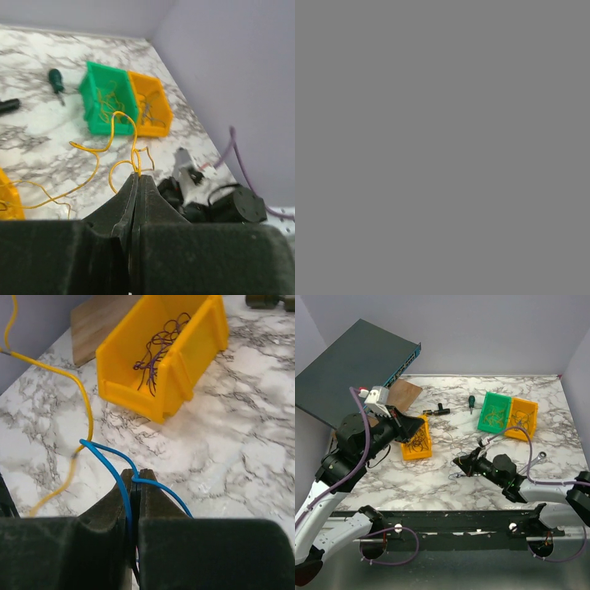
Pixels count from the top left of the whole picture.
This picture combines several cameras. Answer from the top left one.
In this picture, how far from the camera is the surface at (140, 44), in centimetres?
about 93.5cm

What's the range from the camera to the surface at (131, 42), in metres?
about 0.906m

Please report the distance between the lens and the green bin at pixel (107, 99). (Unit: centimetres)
about 68.3cm

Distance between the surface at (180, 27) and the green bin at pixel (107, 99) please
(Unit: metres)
about 0.447m

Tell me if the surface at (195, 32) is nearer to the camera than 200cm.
yep

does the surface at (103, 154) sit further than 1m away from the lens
nope

